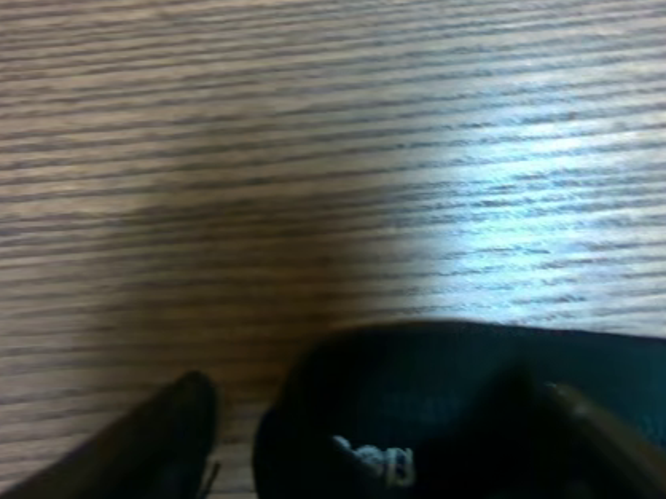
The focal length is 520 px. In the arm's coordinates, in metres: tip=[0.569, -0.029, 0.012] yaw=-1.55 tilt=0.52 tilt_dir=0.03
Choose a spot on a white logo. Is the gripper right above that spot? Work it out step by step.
White logo: pixel (389, 463)
Going straight down, the gripper lands at: (375, 387)
Error right in the picture: about 0.003 m
Error up in the picture: about -0.015 m
Picture right, in the arm's axes = (cos(yaw), sin(yaw)) = (cos(-1.55), sin(-1.55)) = (0.021, -1.000)
Picture up, in the arm's axes = (-sin(yaw), cos(yaw)) = (1.000, 0.021)
Move = error right * picture right + error up * picture up = 0.003 * (0.021, -1.000) + (-0.015) * (1.000, 0.021) = (-0.015, -0.003) m
New position = tip + move = (0.569, -0.029) + (-0.015, -0.003) = (0.554, -0.032) m
Length of the move = sqrt((-0.015)^2 + (-0.003)^2) = 0.015 m
Lined up (within 0.02 m)? 0.015 < 0.02, so yes
